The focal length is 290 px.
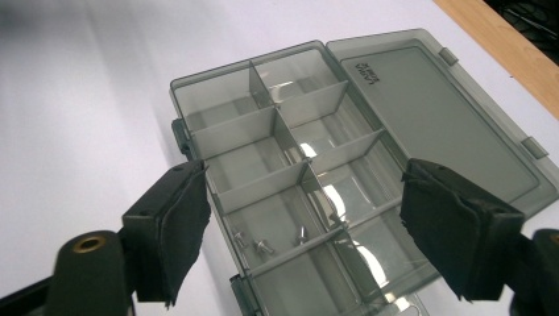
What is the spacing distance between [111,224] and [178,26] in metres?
0.205

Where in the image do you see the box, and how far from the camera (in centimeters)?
[310, 141], 24.7 centimeters

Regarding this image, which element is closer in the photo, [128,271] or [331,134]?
[128,271]

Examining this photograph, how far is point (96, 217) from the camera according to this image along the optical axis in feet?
0.669

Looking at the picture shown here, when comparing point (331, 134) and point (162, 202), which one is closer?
point (162, 202)

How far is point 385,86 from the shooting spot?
268mm

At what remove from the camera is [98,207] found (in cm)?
20.7

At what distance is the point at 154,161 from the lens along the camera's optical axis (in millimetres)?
227

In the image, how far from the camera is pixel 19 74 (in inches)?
9.93

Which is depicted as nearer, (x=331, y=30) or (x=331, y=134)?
(x=331, y=134)

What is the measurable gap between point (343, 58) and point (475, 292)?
23.5cm

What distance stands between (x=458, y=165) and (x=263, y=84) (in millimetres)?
178

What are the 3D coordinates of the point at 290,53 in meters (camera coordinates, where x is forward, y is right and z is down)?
(0.237, 0.010, -0.087)

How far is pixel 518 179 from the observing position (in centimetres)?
24.1

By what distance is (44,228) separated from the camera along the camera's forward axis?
198 millimetres

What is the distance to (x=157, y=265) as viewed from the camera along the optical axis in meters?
0.065

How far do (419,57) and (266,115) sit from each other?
7.35 inches

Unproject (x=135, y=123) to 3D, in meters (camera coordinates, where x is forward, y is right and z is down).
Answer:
(0.240, -0.121, -0.029)
